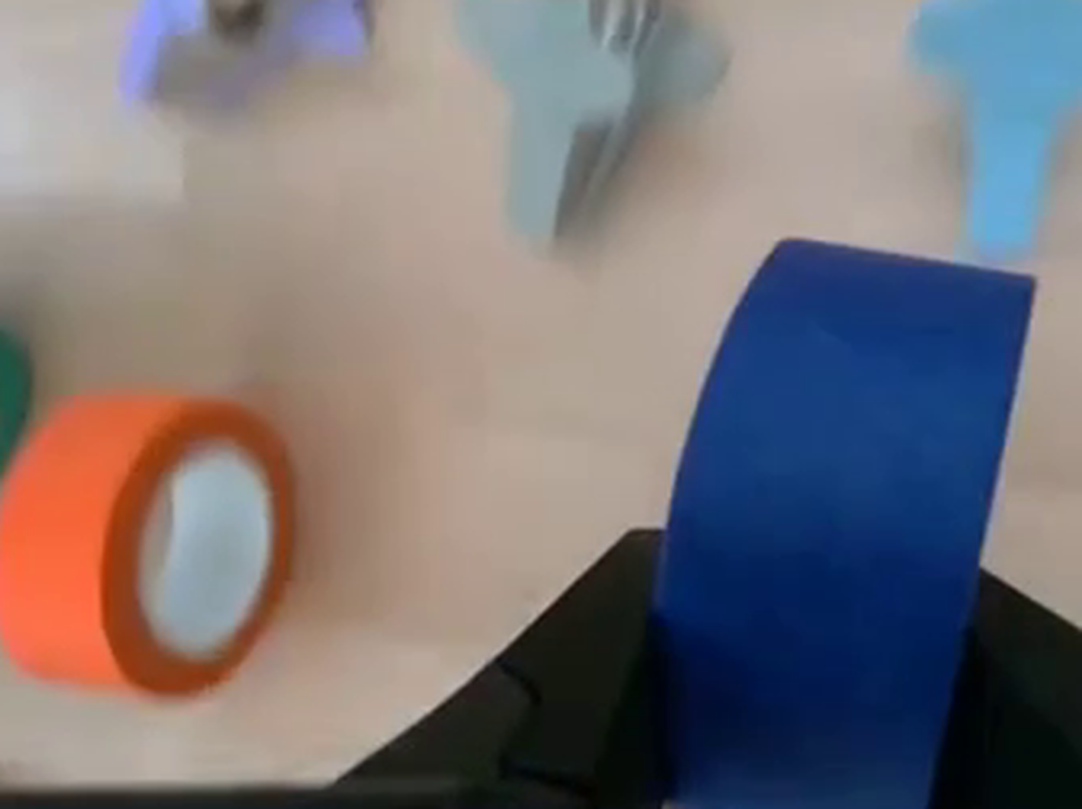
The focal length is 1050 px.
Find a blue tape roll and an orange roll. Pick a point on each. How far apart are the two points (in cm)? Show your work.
Blue tape roll: at (842, 454), depth ≈ 8.2 cm
Orange roll: at (136, 556), depth ≈ 19.0 cm
Offset across the image ≈ 11.6 cm
Depth offset = 19.0 - 8.2 = 10.8 cm
Straight-line distance = √(offset across the image² + depth offset²) = √(11.6² + 10.8²) = 15.8 cm
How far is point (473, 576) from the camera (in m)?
0.231
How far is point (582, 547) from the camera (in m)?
0.226
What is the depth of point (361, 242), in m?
0.236
